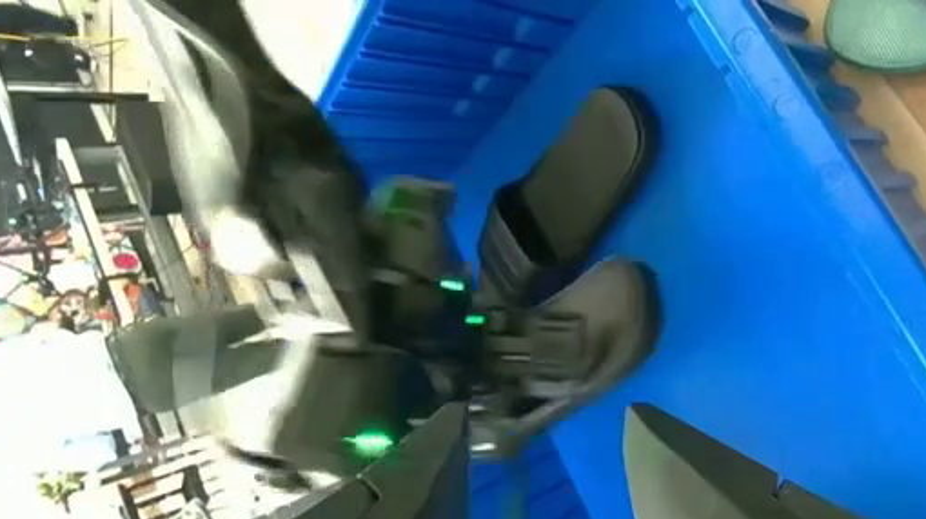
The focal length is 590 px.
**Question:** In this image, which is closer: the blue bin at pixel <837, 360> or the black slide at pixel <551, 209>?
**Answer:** the blue bin

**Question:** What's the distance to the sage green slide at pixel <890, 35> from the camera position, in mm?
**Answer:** 335 mm

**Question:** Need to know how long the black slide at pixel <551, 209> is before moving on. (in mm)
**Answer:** 222 mm

